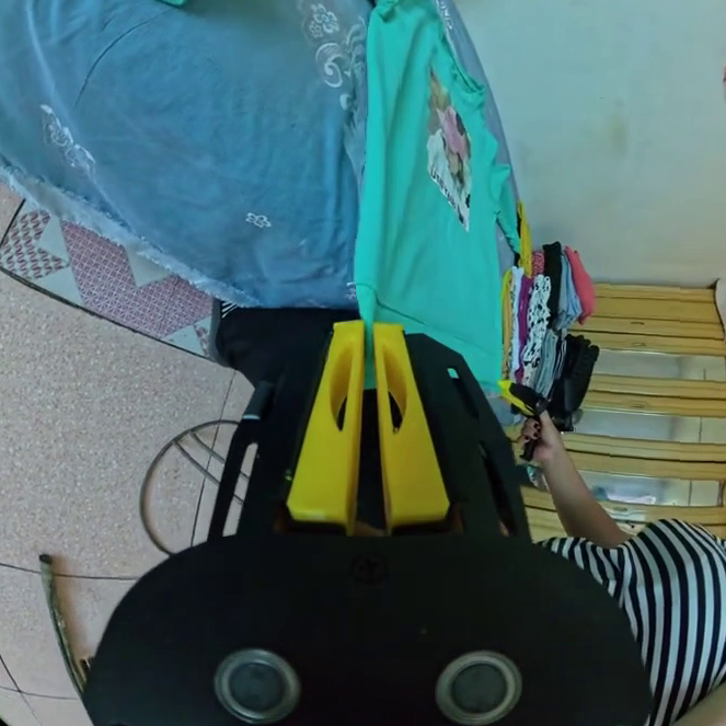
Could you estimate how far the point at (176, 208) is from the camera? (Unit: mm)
246mm
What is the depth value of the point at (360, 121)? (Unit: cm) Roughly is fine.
28cm
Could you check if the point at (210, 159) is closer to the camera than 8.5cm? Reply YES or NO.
NO
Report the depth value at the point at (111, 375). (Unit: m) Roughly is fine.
0.54m
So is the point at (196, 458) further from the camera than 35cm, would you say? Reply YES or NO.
YES
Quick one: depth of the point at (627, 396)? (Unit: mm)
1630mm
